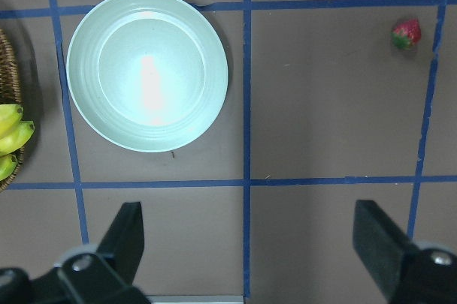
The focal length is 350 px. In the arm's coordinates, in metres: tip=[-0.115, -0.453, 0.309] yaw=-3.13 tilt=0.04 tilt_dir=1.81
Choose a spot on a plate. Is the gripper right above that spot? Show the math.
Plate: at (146, 67)
Spot straight below the gripper: (234, 94)
Gap right in the picture ~ -0.110 m
Gap up in the picture ~ 0.038 m
Picture right, in the arm's axes = (cos(yaw), sin(yaw)) = (cos(-3.13), sin(-3.13)) = (-1.000, -0.012)
Picture up, in the arm's axes = (-sin(yaw), cos(yaw)) = (0.012, -1.000)
Move = gap right * picture right + gap up * picture up = -0.110 * (-1.000, -0.012) + 0.038 * (0.012, -1.000) = (0.110, -0.037) m
Target = tip + move = (-0.115, -0.453) + (0.110, -0.037) = (-0.005, -0.490) m
Distance to move = sqrt(0.110**2 + (-0.037)**2) = 0.116 m
Lined up (within 0.02 m)? 0.116 >= 0.02, so no
